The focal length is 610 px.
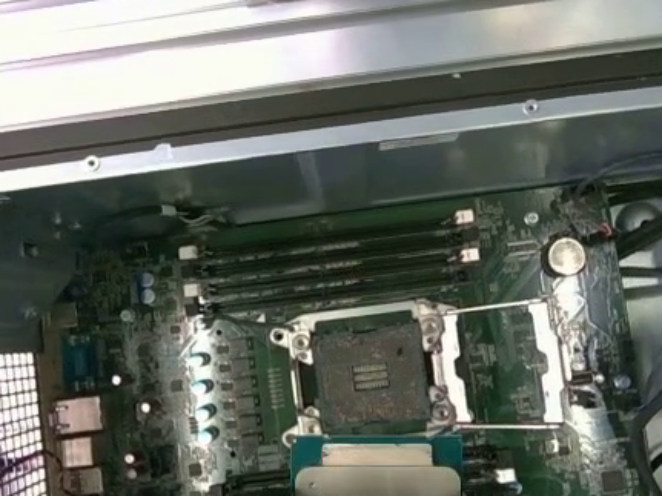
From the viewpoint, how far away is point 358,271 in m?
0.332

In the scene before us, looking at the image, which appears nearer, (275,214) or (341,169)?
(341,169)

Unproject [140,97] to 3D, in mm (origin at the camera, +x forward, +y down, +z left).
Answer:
(196, -47, 60)

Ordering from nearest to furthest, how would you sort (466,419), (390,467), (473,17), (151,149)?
(390,467) → (151,149) → (466,419) → (473,17)

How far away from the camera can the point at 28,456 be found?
0.908ft

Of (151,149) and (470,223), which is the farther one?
(470,223)

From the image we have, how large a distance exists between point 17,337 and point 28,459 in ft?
0.187

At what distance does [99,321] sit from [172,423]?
6.9 centimetres

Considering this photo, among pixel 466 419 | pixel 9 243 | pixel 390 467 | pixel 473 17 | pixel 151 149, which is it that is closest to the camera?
pixel 390 467

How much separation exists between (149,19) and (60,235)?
0.163m

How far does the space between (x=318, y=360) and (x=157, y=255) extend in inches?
4.18

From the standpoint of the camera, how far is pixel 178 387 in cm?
32.8

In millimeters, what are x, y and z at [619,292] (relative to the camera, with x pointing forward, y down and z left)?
(328, 24, -158)

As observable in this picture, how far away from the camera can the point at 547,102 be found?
0.190 meters

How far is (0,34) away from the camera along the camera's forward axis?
37.1 centimetres

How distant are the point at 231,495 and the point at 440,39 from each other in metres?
0.267

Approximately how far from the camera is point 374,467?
0.155 meters

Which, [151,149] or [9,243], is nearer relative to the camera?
[151,149]

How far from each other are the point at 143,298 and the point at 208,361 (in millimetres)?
49

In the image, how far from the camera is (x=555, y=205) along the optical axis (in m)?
0.334

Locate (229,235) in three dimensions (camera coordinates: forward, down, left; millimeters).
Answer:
(337, -6, 55)

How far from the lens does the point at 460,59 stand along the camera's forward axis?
1.101ft

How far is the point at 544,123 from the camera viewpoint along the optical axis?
0.198 m
